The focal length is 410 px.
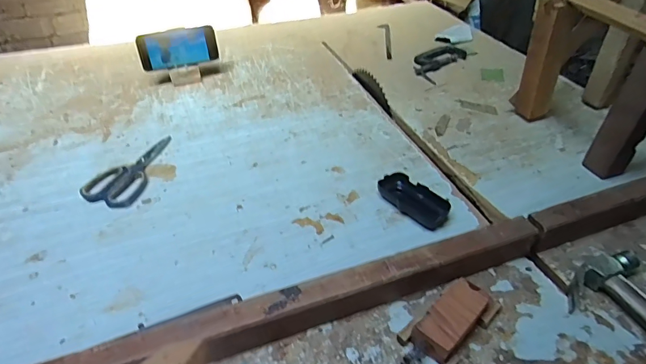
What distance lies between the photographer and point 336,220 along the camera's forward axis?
60.1 cm

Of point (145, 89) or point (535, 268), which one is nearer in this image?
point (535, 268)

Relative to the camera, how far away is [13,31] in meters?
1.697

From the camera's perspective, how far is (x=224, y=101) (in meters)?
0.861

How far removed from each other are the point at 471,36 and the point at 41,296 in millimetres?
1062

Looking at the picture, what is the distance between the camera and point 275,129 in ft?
2.576

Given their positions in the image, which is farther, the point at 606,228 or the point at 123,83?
the point at 123,83

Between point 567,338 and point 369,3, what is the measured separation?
1.960m

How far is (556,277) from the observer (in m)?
0.518

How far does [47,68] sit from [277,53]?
541 mm

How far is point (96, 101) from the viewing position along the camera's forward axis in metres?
0.852

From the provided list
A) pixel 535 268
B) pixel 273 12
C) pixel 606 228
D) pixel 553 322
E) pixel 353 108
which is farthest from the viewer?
pixel 273 12

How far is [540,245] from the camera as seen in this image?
1.802 feet

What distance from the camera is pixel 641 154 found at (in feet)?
2.473

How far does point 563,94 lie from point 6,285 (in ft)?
3.513

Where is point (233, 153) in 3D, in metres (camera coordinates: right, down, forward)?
(-0.159, -0.050, 0.729)

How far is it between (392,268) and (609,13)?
50.0 cm

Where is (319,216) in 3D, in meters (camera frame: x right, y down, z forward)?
(-0.006, 0.050, 0.610)

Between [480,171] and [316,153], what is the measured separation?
278 mm

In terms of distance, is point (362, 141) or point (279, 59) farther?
point (279, 59)

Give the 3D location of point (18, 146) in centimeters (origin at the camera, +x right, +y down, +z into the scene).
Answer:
(-54.2, -6.3, 72.5)

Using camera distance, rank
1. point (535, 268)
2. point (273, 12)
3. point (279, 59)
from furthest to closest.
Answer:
point (273, 12), point (279, 59), point (535, 268)

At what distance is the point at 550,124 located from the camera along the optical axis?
80.0cm
